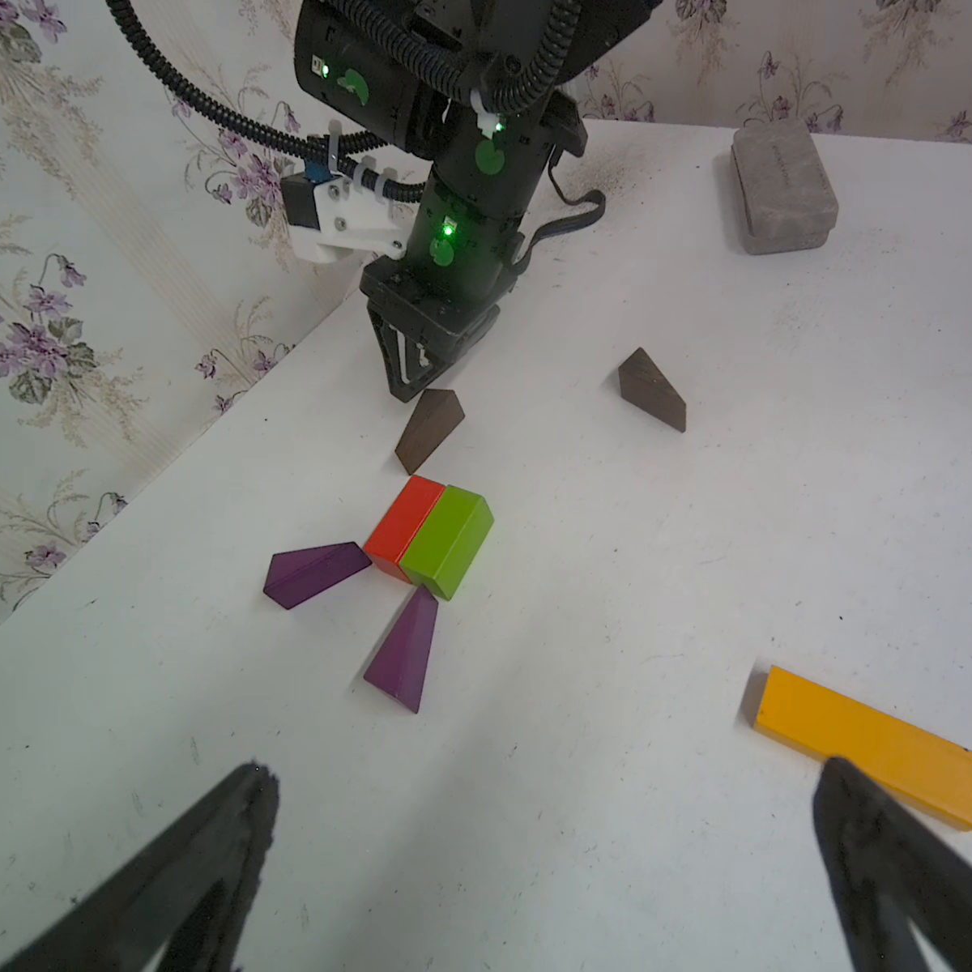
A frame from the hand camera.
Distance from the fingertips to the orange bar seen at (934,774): 23.3 centimeters.
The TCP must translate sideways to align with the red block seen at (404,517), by 9.0 centimeters left.
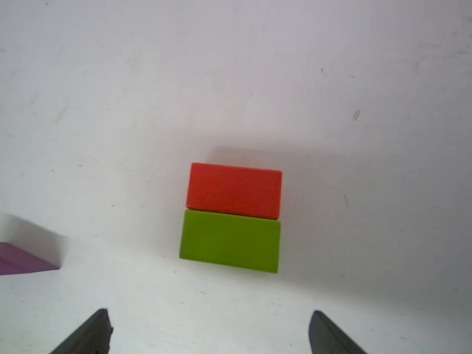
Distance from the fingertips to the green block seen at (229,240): 5.1 centimeters.
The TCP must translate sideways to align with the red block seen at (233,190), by 1.8 centimeters right.
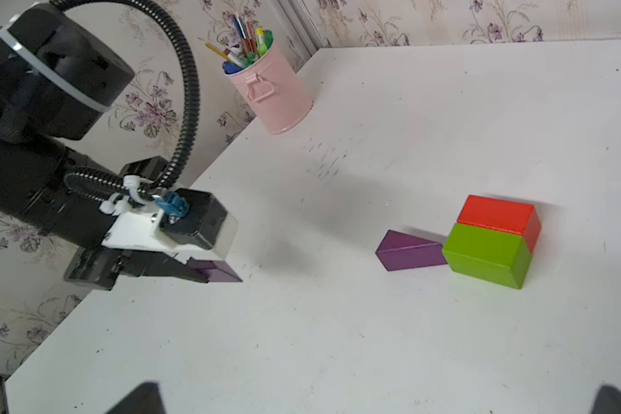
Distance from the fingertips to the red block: 27.9 centimeters.
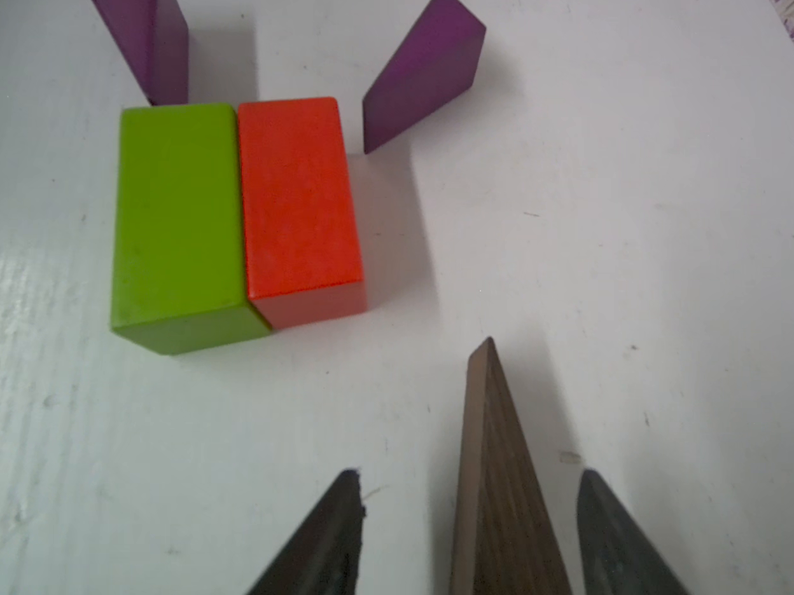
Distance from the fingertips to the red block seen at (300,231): 7.4 centimeters.
